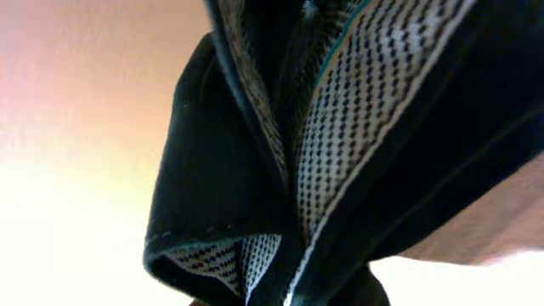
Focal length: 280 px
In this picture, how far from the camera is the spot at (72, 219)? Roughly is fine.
Approximately 27 centimeters.

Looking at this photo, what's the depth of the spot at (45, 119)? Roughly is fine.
21 centimeters or so.

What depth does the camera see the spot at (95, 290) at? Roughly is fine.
I'd say 34 centimeters.

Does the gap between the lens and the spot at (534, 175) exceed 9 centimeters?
yep

